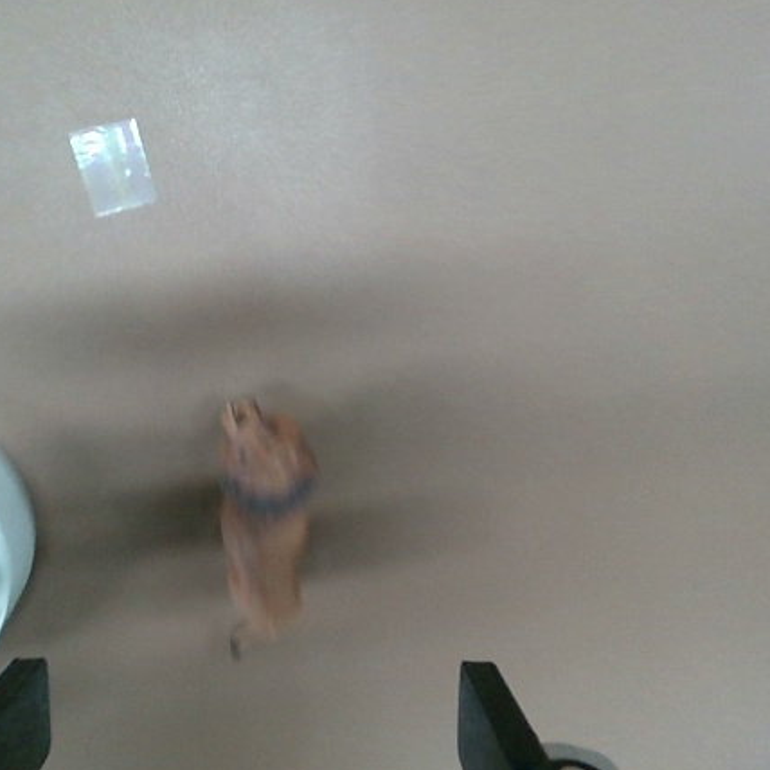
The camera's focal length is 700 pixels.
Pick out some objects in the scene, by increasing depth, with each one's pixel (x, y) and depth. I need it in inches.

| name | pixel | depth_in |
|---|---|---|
| brown dog figurine | [268, 465] | 8.6 |
| clear plastic piece | [112, 162] | 9.8 |

